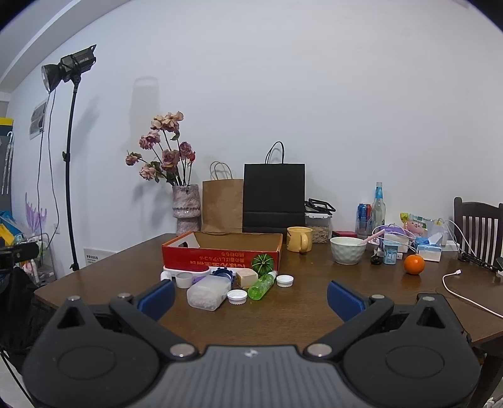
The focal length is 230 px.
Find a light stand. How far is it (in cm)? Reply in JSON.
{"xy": [67, 175], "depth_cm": 88.9}
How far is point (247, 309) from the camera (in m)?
0.44
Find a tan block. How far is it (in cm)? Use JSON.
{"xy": [247, 278], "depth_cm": 53.4}
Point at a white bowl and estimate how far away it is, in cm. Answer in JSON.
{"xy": [347, 249], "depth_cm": 65.3}
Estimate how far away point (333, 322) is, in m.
0.38
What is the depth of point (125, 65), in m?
1.08
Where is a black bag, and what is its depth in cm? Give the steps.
Pixel: (273, 197)
Endpoints: (243, 187), (304, 187)
Span in the image = 304 - 243 = 61 px
Physical span ~ 25.3 cm
Depth = focal length * physical span / span in the image = 230 * 25.3 / 61 = 95.4 cm
